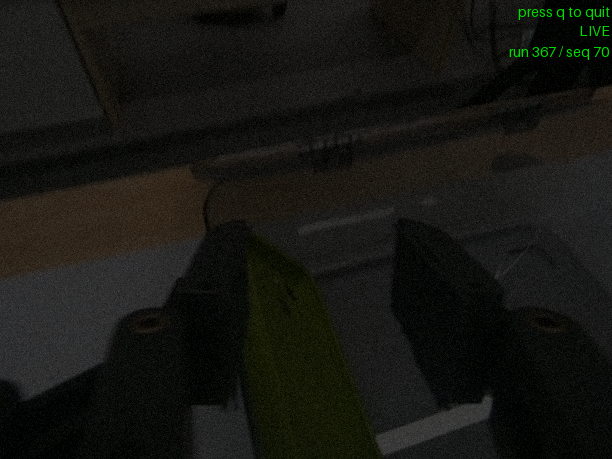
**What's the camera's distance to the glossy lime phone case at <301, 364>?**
7.4 inches

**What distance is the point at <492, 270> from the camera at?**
10.7 inches

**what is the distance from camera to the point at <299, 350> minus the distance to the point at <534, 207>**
-4.4 inches

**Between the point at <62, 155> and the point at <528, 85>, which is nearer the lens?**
the point at <62, 155>

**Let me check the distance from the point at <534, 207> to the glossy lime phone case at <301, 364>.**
8.6 inches

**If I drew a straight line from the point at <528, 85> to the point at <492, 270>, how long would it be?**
61.0 inches

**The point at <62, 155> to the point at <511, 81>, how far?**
57.5 inches

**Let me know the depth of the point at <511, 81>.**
53.6 inches

